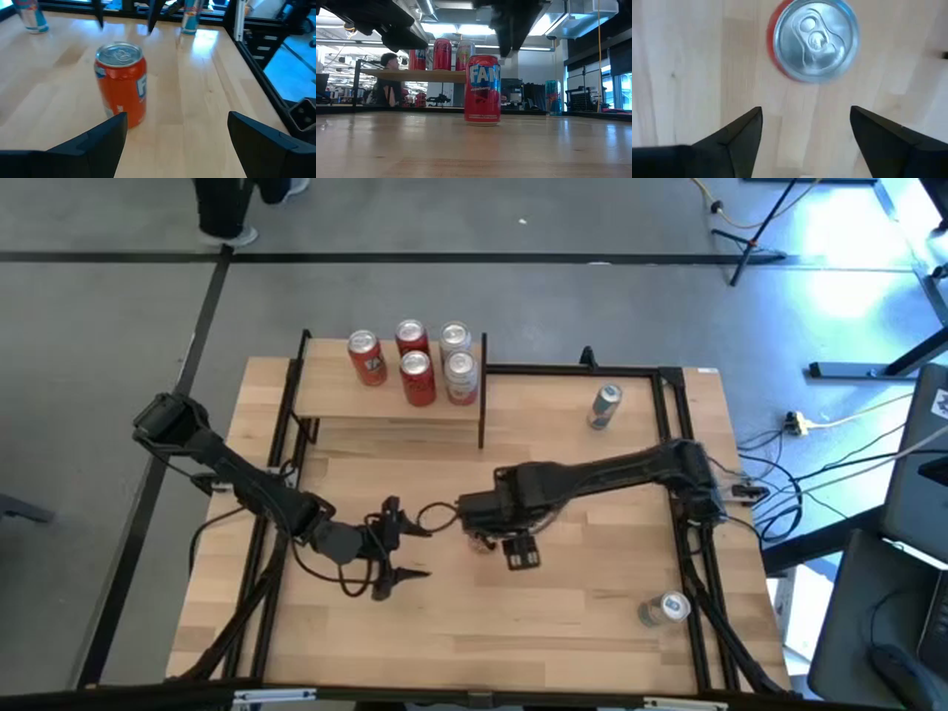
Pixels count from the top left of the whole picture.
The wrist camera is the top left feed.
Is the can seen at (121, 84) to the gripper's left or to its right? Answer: Hmm, left.
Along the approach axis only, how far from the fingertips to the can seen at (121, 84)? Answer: Roughly 0.081 meters.
